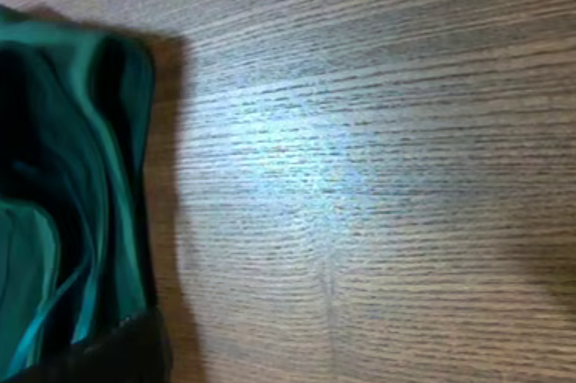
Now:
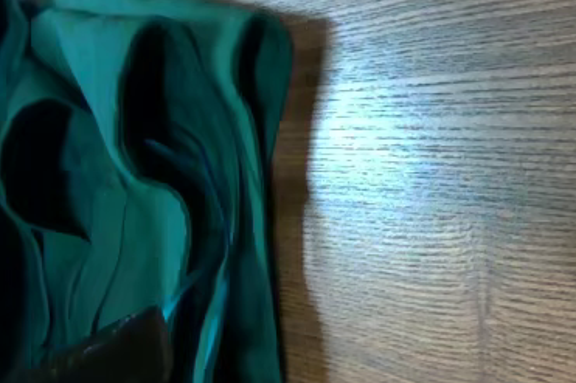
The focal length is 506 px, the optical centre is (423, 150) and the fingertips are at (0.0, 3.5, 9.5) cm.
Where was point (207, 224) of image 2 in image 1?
[80, 235]
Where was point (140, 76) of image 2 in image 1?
[0, 100]
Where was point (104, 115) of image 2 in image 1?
out of view
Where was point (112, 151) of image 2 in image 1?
out of view
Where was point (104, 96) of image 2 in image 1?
out of view
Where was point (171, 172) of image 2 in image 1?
[37, 191]
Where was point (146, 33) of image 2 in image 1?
out of view
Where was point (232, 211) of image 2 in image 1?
[99, 222]
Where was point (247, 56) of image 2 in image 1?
[110, 75]
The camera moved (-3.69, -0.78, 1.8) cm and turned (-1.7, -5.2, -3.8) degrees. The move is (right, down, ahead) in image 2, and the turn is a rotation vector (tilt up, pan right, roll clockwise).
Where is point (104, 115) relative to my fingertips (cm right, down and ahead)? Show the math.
Same point in image 1: out of view, so can't triangulate
Estimated depth ~ 17.2 cm
Right of the camera ~ -11.0 cm
Down from the camera ~ -1.2 cm
From the fingertips = (right, down, depth) - fingertips = (-11.0, -1.2, 17.2) - (0.0, 3.5, 9.5) = (-11.0, -4.7, 7.7) cm
Between the fingers? no
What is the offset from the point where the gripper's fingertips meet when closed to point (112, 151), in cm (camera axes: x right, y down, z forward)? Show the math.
Same point in image 1: out of view, so can't triangulate
Estimated depth ~ 17.2 cm
Right of the camera = (x - centre x) * depth / focal length = (112 - 423) * 17.2 / 506 = -10.6 cm
Down from the camera = (y - centre y) * depth / focal length = (151 - 150) * 17.2 / 506 = 0.0 cm
From the fingertips = (right, down, depth) - fingertips = (-10.6, 0.0, 17.2) - (0.0, 3.5, 9.5) = (-10.6, -3.5, 7.7) cm
Between the fingers? no
